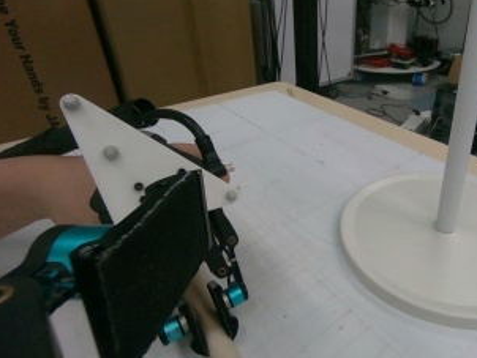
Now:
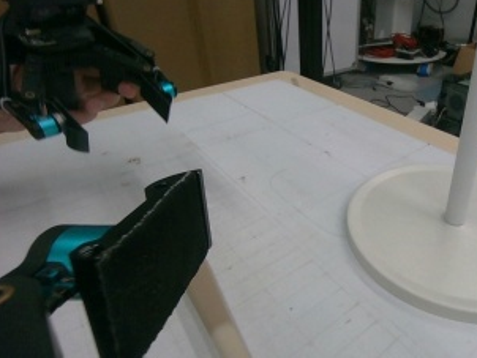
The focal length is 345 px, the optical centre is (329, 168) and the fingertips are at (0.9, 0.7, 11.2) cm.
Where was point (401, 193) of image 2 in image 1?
[394, 201]
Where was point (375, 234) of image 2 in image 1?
[367, 242]
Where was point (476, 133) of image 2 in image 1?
[464, 140]
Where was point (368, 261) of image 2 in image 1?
[361, 268]
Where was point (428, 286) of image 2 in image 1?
[419, 292]
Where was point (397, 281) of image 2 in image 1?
[388, 288]
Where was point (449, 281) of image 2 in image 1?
[439, 288]
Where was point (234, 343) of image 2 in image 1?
[227, 348]
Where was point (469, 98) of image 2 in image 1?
[457, 106]
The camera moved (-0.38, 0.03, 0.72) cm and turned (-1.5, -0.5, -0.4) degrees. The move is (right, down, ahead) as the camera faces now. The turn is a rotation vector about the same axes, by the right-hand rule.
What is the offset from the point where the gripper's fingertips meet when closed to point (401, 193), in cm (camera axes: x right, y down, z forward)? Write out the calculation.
In image 1: (394, 201)
Lens distortion: small
Without the rotation = (394, 201) rotated by (1.5, 0.5, 0.4) degrees = (397, 192)
Shift in x = 397 − 401 = -4 px, too small to triangulate
Depth ≈ 36.8 cm
Right of the camera = (x − centre x) × depth / focal length = (401 − 329) × 36.8 / 345 = 7.7 cm
Down from the camera = (y − centre y) × depth / focal length = (193 − 168) × 36.8 / 345 = 2.7 cm
Offset = (right, down, depth) − fingertips = (7.7, 2.7, 36.8) − (0.9, 0.7, 11.2) = (6.8, 2.0, 25.6) cm
Between the fingers? no
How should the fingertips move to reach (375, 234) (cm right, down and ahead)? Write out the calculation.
In image 1: (367, 242)
Lens distortion: small
Without the rotation = (367, 242) rotated by (1.5, 0.5, 0.4) degrees = (369, 233)
Shift in x = 369 − 375 = -6 px, too small to triangulate
Depth ≈ 31.1 cm
Right of the camera = (x − centre x) × depth / focal length = (375 − 329) × 31.1 / 345 = 4.1 cm
Down from the camera = (y − centre y) × depth / focal length = (234 − 168) × 31.1 / 345 = 5.9 cm
Offset = (right, down, depth) − fingertips = (4.1, 5.9, 31.1) − (0.9, 0.7, 11.2) = (3.2, 5.2, 19.9) cm
Between the fingers? no
